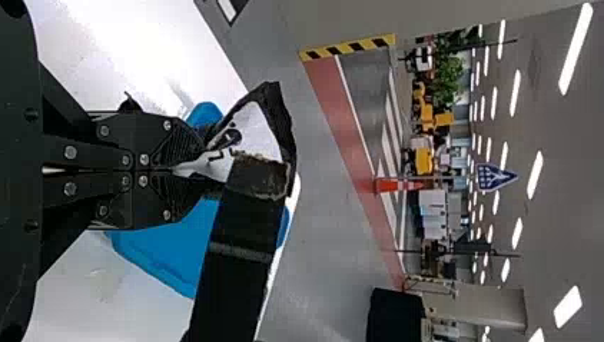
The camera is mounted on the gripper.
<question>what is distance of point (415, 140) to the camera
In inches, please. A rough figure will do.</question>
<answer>roughly 344 inches</answer>
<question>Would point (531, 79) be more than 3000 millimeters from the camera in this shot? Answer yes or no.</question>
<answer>yes</answer>
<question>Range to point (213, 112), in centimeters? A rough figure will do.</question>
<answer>roughly 45 centimeters</answer>
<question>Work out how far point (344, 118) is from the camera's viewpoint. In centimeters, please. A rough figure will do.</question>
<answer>roughly 385 centimeters</answer>
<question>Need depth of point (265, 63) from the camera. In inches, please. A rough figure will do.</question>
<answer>roughly 86 inches</answer>
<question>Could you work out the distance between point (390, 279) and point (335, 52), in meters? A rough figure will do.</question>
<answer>roughly 5.10 meters</answer>
